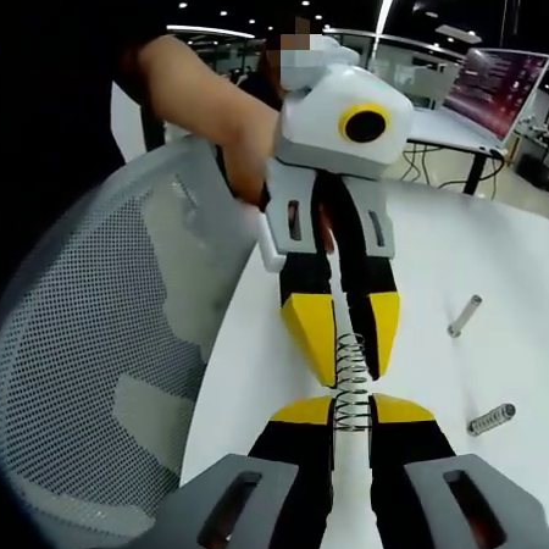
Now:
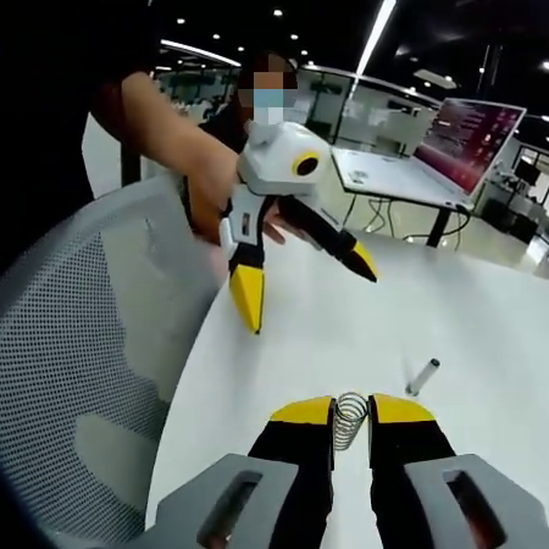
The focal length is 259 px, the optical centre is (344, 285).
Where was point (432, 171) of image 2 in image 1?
[464, 119]
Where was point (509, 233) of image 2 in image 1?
[545, 189]
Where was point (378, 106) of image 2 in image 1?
[403, 64]
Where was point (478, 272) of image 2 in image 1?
[516, 222]
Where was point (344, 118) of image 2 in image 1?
hidden
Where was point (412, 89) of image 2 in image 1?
[436, 45]
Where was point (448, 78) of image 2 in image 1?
[471, 33]
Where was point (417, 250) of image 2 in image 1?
[455, 198]
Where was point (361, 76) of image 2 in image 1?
[381, 35]
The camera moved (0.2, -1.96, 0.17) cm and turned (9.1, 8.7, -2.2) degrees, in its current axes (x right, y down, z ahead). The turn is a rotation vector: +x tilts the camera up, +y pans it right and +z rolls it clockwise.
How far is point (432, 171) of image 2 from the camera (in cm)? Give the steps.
Match in image 1: (464, 119)
Lens distortion: too large to triangulate
Depth ≈ 56.8 cm
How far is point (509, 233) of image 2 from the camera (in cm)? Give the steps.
Match in image 1: (545, 189)
Lens distortion: too large to triangulate
Depth ≈ 430.6 cm
